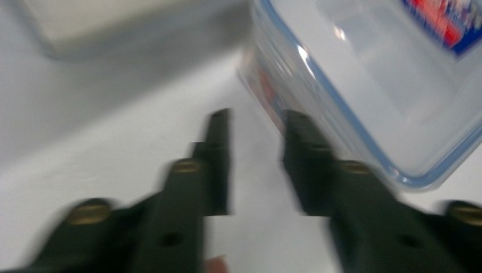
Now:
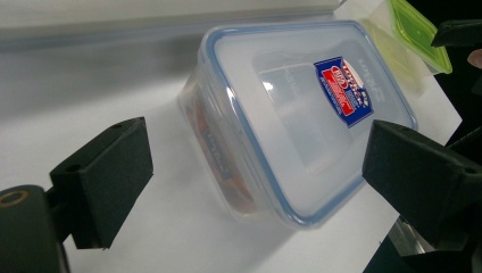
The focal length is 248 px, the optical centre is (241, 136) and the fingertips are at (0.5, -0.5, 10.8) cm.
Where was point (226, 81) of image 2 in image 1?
[291, 33]
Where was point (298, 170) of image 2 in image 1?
[395, 120]
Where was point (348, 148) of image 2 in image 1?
[459, 88]
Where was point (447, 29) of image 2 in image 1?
out of view
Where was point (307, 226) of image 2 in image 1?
[419, 188]
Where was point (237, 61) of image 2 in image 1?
[298, 9]
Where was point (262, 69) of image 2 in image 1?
[329, 12]
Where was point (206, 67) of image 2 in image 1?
[264, 23]
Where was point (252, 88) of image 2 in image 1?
[322, 33]
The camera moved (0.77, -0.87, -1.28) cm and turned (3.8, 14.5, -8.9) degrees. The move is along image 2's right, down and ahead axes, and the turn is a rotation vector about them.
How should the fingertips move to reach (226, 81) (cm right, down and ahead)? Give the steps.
Match in image 1: (291, 33)
Lens distortion: small
Without the rotation = (291, 33) rotated by (-3.8, -14.5, 8.9) degrees = (241, 58)
Disparity in y = 58 - 81 = -23 px
Pixels from centre = 58 - 136 = -78 px
Depth = (focal length * move down - pixels from centre * move ahead) / disparity = (248 * (-0.87) - (-78) * (-1.28)) / (-23) = (-215.76 - 99.84) / (-23) = -315.6 / (-23) = 13.7 cm
Right of the camera = (x - centre x) * depth / focal length = (226 - 241) * 13.7 / 248 = -0.8 cm
Down from the camera = (y - centre y) * depth / focal length = (81 - 136) * 13.7 / 248 = -3.0 cm
Offset = (right, down, depth) - fingertips = (-0.8, -3.0, 13.7) - (0.5, -0.5, 10.8) = (-1.3, -2.5, 2.9) cm
Would the fingertips close on that exact spot? no
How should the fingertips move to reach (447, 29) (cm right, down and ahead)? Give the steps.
Match in image 1: out of view, so can't triangulate
Depth ≈ 24.6 cm
Right of the camera ≈ 20.7 cm
Down from the camera ≈ -10.8 cm
Offset = (right, down, depth) - fingertips = (20.7, -10.8, 24.6) - (0.5, -0.5, 10.8) = (20.2, -10.3, 13.8) cm
Would the fingertips close on that exact spot? no
